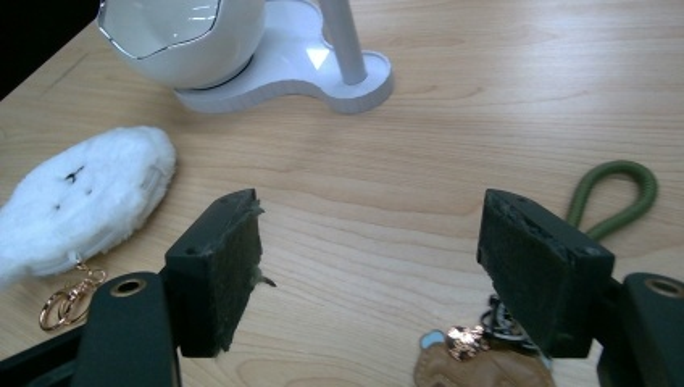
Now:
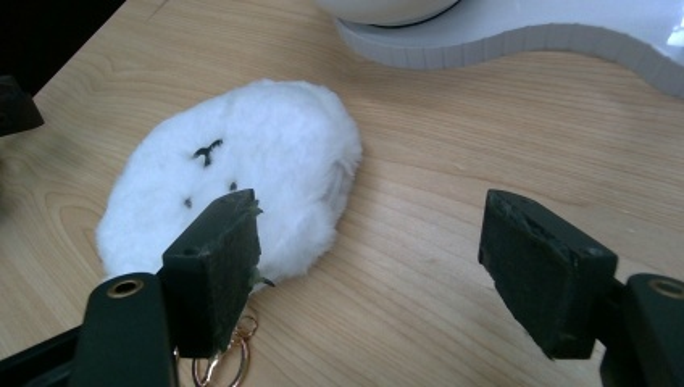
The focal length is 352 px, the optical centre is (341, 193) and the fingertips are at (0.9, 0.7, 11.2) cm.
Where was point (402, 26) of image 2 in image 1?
[210, 88]
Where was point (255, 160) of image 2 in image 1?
[103, 173]
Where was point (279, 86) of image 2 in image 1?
[126, 129]
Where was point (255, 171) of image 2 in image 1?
[102, 179]
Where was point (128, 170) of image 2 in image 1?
[14, 194]
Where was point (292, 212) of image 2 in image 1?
[118, 193]
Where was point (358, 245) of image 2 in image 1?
[173, 216]
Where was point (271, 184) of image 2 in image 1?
[109, 182]
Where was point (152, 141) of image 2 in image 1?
[33, 174]
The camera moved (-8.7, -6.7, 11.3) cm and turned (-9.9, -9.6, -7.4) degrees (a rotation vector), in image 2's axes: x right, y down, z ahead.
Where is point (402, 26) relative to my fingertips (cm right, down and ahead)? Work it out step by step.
In image 1: (210, 88)
Lens distortion: small
With the camera's turn undone = (210, 88) rotated by (9.9, 9.6, 7.4) degrees = (286, 11)
Disparity in x = 286 − 402 = -116 px
Pixels from centre = 286 − 341 = -55 px
Depth = (focal length × move right − pixels from centre × move ahead) ÷ disparity = (352 × (-8.7) − (-55) × 11.3) ÷ (-116) = (-3062.4 − (-621.5)) ÷ (-116) = -2440.9 ÷ (-116) = 21.0 cm
Right of the camera = (x − centre x) × depth ÷ focal length = (402 − 341) × 21.0 ÷ 352 = 3.6 cm
Down from the camera = (y − centre y) × depth ÷ focal length = (26 − 193) × 21.0 ÷ 352 = -10.0 cm
Offset = (right, down, depth) − fingertips = (3.6, -10.0, 21.0) − (0.9, 0.7, 11.2) = (2.7, -10.7, 9.8) cm
Between the fingers? no
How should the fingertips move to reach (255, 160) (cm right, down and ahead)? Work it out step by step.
In image 1: (103, 173)
Lens distortion: small
With the camera's turn undone = (103, 173) rotated by (9.9, 9.6, 7.4) degrees = (183, 90)
Disparity in x = 183 − 255 = -72 px
Pixels from centre = 183 − 341 = -158 px
Depth = (focal length × move right − pixels from centre × move ahead) ÷ disparity = (352 × (-8.7) − (-158) × 11.3) ÷ (-72) = (-3062.4 − (-1785.4)) ÷ (-72) = -1277 ÷ (-72) = 17.7 cm
Right of the camera = (x − centre x) × depth ÷ focal length = (255 − 341) × 17.7 ÷ 352 = -4.3 cm
Down from the camera = (y − centre y) × depth ÷ focal length = (160 − 193) × 17.7 ÷ 352 = -1.7 cm
Offset = (right, down, depth) − fingertips = (-4.3, -1.7, 17.7) − (0.9, 0.7, 11.2) = (-5.2, -2.4, 6.5) cm
Between the fingers? no
